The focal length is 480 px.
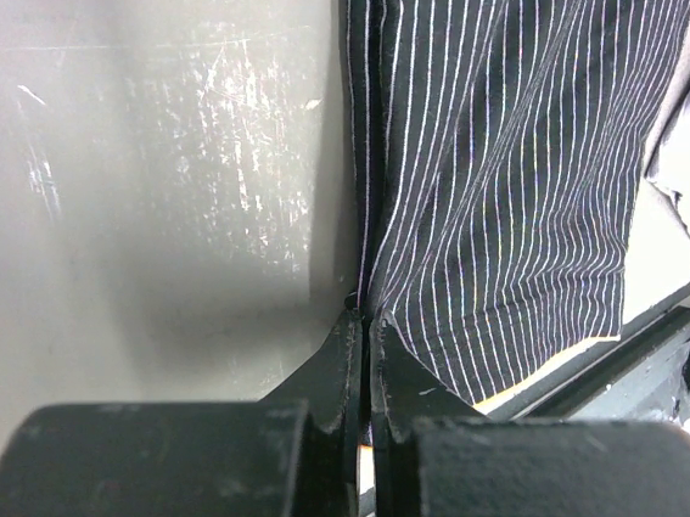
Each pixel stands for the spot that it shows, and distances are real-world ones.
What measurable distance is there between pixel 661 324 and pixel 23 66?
406mm

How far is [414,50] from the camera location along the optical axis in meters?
0.128

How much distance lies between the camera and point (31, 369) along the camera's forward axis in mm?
103

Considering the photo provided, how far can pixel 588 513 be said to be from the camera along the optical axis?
29 mm

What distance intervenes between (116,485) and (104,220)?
8.3 cm

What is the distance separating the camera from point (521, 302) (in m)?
0.186

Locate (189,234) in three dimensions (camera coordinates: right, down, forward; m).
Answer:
(-0.037, -0.006, 0.115)

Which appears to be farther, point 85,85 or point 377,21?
point 377,21

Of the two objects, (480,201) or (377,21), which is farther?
(480,201)

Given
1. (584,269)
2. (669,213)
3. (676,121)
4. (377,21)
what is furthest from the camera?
(669,213)

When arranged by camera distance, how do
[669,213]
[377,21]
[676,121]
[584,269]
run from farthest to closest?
[669,213]
[676,121]
[584,269]
[377,21]

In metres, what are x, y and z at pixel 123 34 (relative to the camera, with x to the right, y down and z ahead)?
(-0.044, -0.044, 0.095)

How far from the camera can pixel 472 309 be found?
171 millimetres

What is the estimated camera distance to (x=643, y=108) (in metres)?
0.200

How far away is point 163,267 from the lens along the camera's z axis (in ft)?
0.372

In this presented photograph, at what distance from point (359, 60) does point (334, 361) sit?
0.077 meters

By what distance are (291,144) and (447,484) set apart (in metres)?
0.105

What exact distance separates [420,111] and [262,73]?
0.152 feet

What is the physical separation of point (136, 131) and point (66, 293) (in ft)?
0.123

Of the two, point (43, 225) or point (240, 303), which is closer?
point (43, 225)

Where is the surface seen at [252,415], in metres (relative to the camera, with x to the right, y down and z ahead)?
(-0.007, 0.011, 0.034)

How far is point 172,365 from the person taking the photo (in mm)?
121

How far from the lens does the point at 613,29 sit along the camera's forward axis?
6.89 inches
